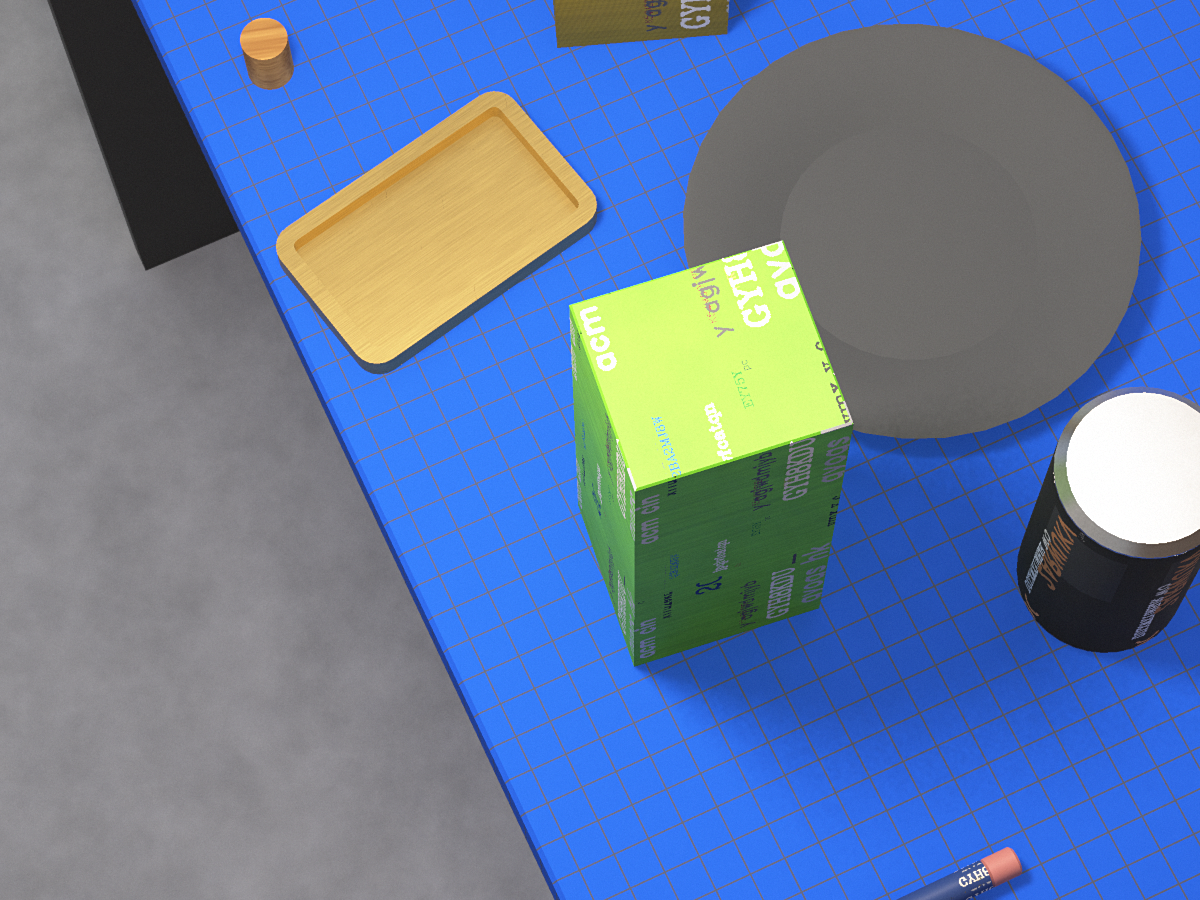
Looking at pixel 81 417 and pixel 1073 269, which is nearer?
pixel 1073 269

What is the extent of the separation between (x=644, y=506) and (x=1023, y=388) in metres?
0.251

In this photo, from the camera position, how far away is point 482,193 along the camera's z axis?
127.8cm

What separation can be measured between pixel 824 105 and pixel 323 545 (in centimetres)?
96.4

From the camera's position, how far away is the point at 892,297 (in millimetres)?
1258

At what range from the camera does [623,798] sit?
118.8 cm

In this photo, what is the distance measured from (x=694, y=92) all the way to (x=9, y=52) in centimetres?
114.3

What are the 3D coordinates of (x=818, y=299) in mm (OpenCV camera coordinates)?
(89, -62, 1258)

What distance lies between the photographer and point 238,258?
2258 millimetres

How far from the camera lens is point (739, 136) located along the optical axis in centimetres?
127.2

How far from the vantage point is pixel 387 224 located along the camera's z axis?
4.177 ft

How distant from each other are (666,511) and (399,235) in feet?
0.883

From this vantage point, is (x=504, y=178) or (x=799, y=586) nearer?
(x=799, y=586)

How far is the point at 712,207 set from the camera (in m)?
1.261

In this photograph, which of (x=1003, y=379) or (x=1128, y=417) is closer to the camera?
(x=1128, y=417)

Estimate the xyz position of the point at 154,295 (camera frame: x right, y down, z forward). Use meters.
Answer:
(-0.325, -0.113, 2.248)

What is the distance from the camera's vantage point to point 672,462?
102.3 cm
